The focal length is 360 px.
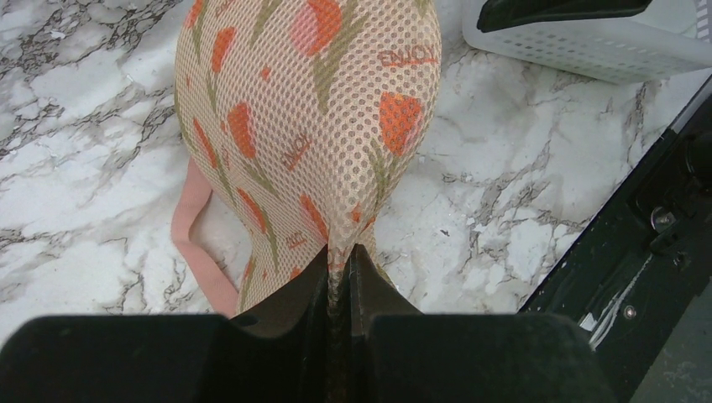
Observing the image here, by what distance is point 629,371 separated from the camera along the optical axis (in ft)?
1.042

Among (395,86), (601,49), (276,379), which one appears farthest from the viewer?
(601,49)

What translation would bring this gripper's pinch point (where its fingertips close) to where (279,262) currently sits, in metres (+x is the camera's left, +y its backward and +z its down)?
(0.031, -0.024, 0.008)

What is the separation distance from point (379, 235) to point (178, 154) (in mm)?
163

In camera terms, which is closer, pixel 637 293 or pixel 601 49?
pixel 601 49

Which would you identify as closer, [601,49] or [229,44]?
[229,44]

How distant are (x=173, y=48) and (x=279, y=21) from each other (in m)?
0.180

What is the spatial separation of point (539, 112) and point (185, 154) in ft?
1.033

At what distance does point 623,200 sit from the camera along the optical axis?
1.155ft

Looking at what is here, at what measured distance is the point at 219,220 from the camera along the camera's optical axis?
0.871ft

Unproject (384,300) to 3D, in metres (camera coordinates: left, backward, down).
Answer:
(-0.006, -0.087, 0.022)

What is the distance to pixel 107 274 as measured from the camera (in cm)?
24.4

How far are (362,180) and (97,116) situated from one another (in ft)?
0.800

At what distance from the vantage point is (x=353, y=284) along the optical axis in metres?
0.099

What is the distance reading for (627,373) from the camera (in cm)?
31.7

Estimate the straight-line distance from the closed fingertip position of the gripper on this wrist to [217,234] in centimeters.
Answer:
14.9

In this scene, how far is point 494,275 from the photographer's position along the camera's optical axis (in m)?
0.307

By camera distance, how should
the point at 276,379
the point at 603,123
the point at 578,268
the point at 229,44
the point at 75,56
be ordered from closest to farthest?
1. the point at 276,379
2. the point at 229,44
3. the point at 75,56
4. the point at 578,268
5. the point at 603,123

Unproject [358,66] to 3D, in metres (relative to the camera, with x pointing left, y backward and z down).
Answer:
(0.000, -0.124, -0.048)

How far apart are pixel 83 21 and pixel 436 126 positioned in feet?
0.935

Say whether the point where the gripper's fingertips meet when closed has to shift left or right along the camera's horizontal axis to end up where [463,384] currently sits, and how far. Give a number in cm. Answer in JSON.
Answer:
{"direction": "right", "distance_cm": 1.6}

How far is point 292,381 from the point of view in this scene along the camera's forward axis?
0.057 m

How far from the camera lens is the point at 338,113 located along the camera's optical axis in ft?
0.392

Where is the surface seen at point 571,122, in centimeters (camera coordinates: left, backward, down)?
(-20.7, -35.2, -8.1)

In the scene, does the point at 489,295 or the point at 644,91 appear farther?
the point at 644,91

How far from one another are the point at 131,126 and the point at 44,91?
2.39 inches

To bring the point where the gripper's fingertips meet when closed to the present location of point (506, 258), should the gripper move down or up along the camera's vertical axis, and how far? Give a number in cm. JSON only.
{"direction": "down", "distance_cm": 2.6}
